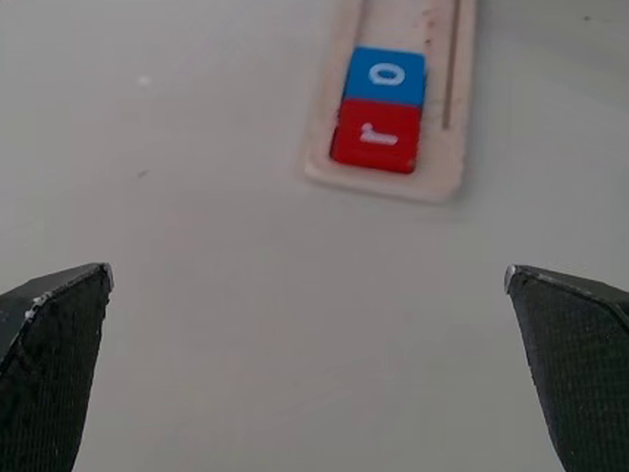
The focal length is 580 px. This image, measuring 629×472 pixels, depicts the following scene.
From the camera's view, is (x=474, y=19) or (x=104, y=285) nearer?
(x=104, y=285)

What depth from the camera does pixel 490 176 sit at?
0.23 metres

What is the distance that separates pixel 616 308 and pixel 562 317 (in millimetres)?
11

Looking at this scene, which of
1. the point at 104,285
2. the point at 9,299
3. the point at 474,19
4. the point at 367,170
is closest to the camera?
the point at 9,299

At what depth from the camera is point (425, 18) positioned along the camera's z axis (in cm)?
27.2

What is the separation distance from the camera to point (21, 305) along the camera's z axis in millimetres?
69

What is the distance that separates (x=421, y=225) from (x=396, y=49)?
0.304 feet

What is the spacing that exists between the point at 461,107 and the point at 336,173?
63 mm

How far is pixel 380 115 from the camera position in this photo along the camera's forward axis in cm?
23.6

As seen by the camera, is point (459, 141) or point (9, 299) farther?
point (459, 141)

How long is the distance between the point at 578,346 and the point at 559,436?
0.050 feet

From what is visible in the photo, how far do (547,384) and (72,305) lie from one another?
7.3 centimetres

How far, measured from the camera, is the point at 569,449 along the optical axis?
0.284ft

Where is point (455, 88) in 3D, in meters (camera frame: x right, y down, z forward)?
(0.058, -0.062, 0.250)

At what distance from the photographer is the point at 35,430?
66 mm

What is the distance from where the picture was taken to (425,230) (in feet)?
0.69

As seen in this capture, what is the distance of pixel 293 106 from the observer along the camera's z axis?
24.1cm

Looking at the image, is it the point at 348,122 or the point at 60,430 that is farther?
the point at 348,122

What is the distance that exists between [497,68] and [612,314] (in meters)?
0.20

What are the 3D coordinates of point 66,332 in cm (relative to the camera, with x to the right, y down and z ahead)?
(-3.4, 1.3, 7.7)

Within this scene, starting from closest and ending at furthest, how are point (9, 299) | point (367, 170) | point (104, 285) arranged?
point (9, 299), point (104, 285), point (367, 170)

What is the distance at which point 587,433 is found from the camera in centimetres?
8.2

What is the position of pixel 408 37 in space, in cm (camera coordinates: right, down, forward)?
(4.2, -9.0, 26.6)
